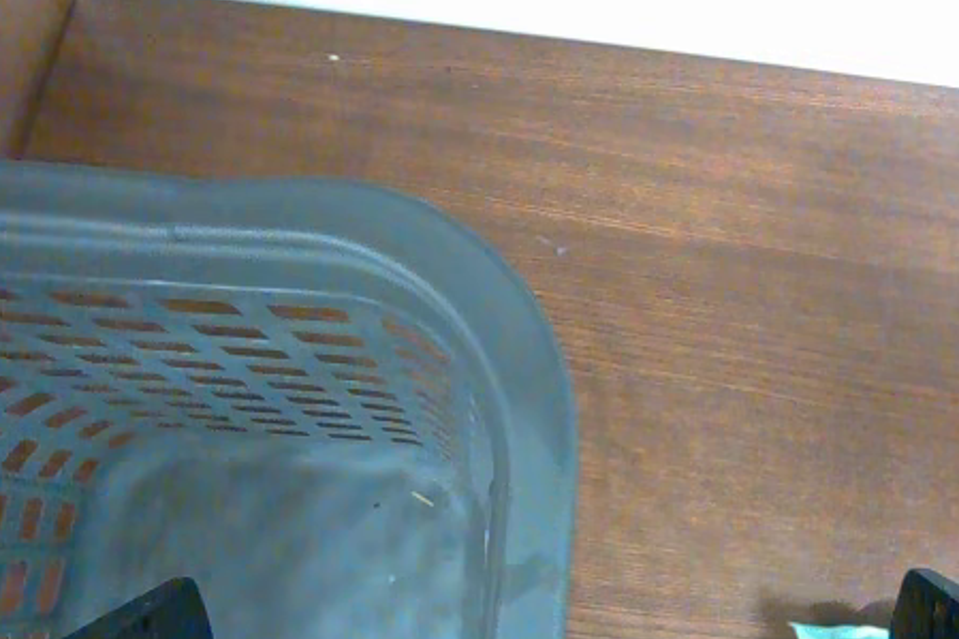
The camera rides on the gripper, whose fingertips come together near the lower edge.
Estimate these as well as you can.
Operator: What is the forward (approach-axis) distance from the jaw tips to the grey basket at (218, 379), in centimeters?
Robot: 20.2 centimeters
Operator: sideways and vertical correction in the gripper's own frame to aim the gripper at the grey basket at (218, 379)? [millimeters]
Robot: left by 149 millimeters and down by 67 millimeters
